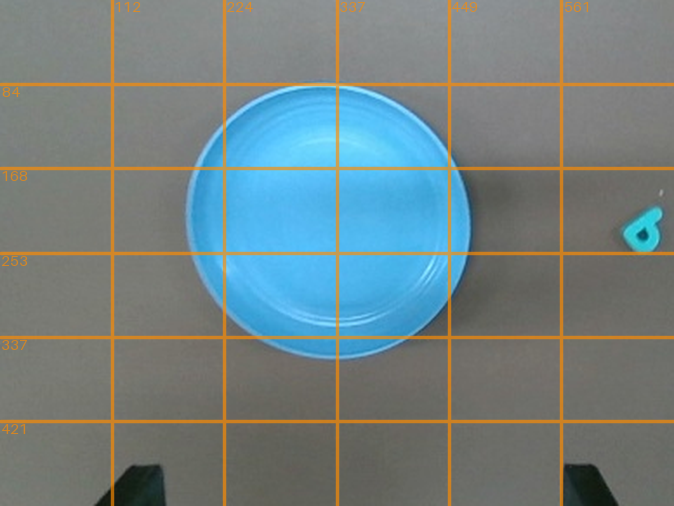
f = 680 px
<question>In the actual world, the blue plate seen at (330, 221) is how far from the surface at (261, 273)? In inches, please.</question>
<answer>2.6 inches</answer>
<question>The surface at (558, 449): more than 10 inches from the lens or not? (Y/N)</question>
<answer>Y</answer>
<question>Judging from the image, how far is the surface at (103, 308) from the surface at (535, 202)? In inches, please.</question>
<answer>13.3 inches</answer>
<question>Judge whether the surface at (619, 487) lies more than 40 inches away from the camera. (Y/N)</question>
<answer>N</answer>
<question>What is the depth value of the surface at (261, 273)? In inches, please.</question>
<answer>19.9 inches</answer>
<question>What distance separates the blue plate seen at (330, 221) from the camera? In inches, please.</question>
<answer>19.3 inches</answer>
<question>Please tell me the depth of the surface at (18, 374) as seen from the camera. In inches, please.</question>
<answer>22.3 inches</answer>
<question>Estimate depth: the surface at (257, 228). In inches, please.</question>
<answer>19.6 inches</answer>
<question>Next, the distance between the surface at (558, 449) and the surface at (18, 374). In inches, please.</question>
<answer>17.1 inches</answer>
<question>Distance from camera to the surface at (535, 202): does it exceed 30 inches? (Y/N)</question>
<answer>N</answer>
